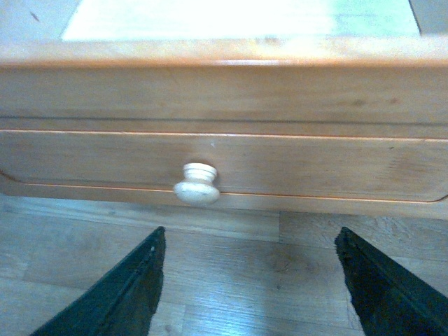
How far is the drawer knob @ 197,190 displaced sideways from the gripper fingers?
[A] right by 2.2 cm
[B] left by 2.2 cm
B

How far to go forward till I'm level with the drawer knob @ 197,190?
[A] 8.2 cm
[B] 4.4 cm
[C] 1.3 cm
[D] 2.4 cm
B

